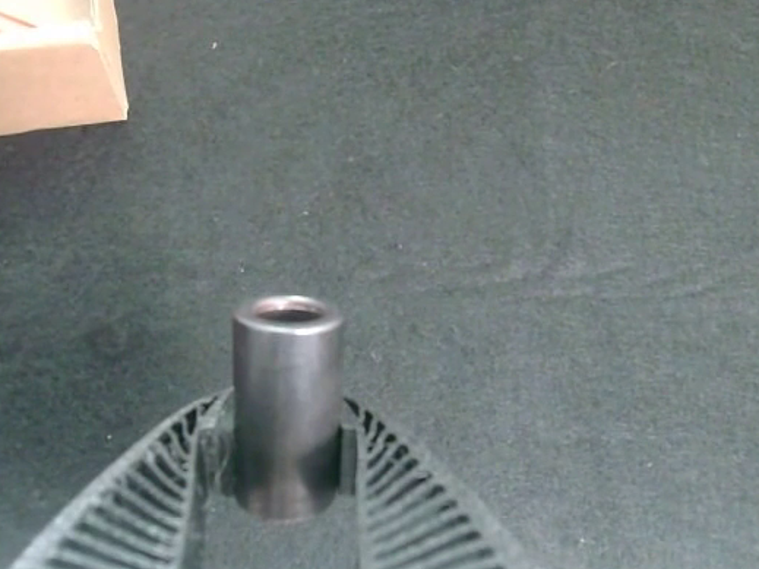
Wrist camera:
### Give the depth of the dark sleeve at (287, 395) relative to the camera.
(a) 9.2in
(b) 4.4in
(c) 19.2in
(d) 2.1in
b

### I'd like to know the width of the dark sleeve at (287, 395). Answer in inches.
0.7in

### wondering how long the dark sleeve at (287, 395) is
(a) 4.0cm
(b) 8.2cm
a

